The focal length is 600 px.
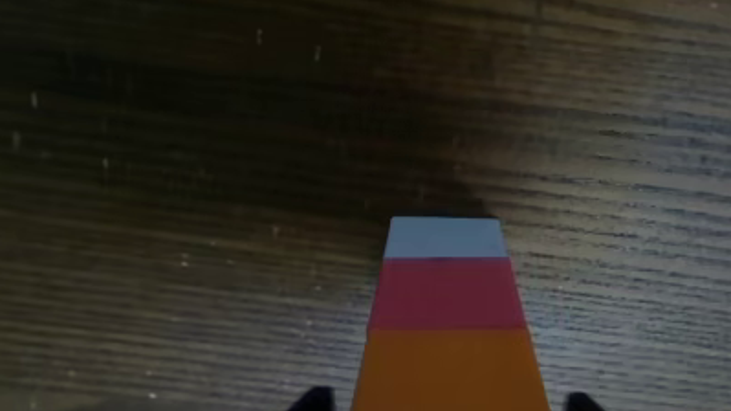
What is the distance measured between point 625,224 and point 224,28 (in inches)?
4.06

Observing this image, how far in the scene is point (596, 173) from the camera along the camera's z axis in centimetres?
13.5

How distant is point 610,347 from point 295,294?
0.08 m

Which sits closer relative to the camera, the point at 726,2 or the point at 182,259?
the point at 726,2

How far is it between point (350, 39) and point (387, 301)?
61mm

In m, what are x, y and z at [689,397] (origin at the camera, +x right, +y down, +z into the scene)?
(0.088, 0.052, 0.151)

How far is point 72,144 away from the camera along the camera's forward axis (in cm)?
14.7

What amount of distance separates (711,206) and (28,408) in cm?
18.7

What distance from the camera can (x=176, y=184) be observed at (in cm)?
14.7

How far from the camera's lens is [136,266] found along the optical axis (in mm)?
155

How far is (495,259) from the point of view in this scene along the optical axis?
4.54 inches

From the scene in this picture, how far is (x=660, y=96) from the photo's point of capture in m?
0.13

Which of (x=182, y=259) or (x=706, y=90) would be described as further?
(x=182, y=259)

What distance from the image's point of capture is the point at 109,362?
0.541 ft

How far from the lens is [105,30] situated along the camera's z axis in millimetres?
137

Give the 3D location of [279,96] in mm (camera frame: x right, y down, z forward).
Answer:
(-19, -25, 138)

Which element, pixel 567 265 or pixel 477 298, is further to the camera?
pixel 567 265
